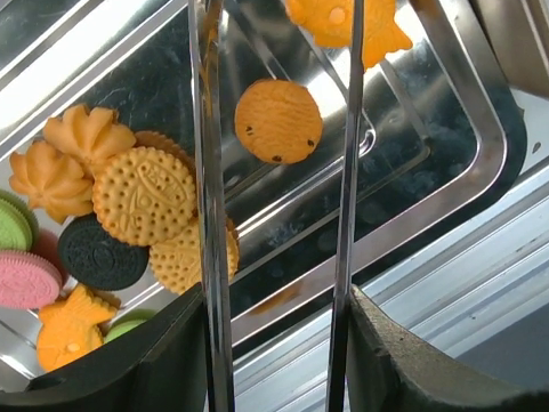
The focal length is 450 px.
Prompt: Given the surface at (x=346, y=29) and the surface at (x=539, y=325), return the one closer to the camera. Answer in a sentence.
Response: In the comparison between the surface at (x=346, y=29) and the surface at (x=539, y=325), the closer to the camera is the surface at (x=346, y=29).

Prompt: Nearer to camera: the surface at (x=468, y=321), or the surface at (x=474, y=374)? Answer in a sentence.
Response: Comparing how far the surface at (x=468, y=321) and the surface at (x=474, y=374) are from the camera, the nearer is the surface at (x=474, y=374).

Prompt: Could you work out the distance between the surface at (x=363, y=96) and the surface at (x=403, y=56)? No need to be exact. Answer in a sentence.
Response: The straight-line distance between the surface at (x=363, y=96) and the surface at (x=403, y=56) is 3 centimetres.

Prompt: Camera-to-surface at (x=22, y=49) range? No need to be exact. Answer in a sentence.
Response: From where the picture was taken, the surface at (x=22, y=49) is about 21 centimetres away.

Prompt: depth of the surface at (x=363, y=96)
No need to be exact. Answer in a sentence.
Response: Measured from the camera, the surface at (x=363, y=96) is 22 centimetres away.

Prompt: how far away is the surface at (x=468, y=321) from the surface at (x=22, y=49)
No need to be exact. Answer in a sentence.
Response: The surface at (x=22, y=49) and the surface at (x=468, y=321) sit about 29 centimetres from each other.

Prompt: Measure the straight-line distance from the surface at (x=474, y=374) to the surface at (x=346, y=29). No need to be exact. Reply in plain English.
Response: Straight-line distance, the surface at (x=474, y=374) to the surface at (x=346, y=29): 16 centimetres.

